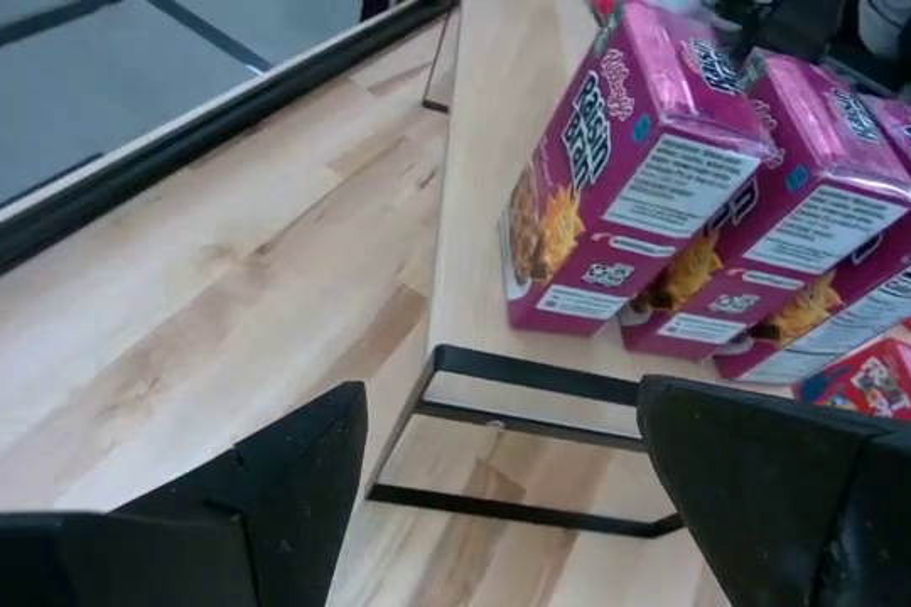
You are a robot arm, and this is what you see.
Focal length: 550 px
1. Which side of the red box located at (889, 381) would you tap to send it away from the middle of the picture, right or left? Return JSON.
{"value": "left"}
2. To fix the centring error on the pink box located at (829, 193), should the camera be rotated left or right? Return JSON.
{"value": "right"}
